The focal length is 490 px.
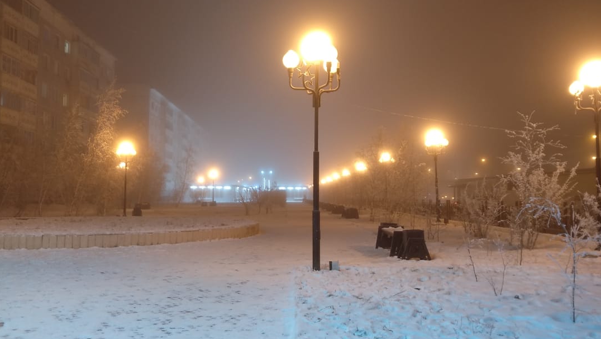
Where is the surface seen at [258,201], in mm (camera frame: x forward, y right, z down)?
(38613, -3321, 2505)

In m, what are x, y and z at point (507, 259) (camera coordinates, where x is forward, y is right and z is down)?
(10.33, 4.31, 1.87)

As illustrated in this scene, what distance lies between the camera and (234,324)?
5630 millimetres

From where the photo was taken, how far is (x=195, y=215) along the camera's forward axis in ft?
94.4

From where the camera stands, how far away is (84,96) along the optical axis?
48.6m

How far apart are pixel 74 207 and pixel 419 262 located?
20.0m

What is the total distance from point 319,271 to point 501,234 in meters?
10.5

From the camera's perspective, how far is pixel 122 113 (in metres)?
26.7

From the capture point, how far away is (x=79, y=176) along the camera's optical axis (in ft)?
75.9

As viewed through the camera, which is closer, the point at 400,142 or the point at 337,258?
the point at 337,258

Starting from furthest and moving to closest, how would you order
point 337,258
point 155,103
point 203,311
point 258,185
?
1. point 155,103
2. point 258,185
3. point 337,258
4. point 203,311

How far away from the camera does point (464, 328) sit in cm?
511

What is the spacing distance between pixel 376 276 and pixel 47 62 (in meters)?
42.6

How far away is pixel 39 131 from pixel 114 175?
59.7 ft

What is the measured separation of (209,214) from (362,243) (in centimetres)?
1794

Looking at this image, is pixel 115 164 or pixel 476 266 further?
pixel 115 164

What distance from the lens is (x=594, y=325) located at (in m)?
4.99

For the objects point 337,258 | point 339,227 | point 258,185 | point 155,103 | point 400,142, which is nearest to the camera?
point 337,258

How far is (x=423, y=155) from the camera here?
38.0 metres

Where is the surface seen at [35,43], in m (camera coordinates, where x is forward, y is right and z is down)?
(39.49, -22.02, -10.41)

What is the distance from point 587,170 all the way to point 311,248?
2489 centimetres

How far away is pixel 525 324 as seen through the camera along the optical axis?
201 inches

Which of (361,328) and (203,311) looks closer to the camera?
(361,328)
